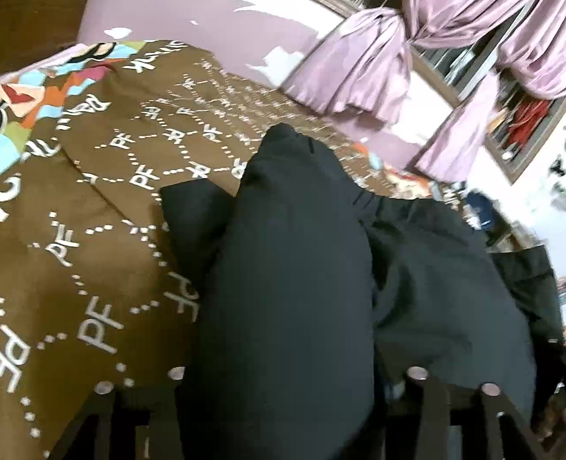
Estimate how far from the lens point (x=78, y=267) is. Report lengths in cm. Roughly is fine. 14 centimeters
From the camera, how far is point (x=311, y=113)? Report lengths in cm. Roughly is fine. 101 centimeters
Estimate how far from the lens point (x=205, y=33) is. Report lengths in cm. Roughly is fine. 78 centimeters
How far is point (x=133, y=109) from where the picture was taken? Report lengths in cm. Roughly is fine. 34 centimeters
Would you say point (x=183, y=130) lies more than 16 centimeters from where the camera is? yes
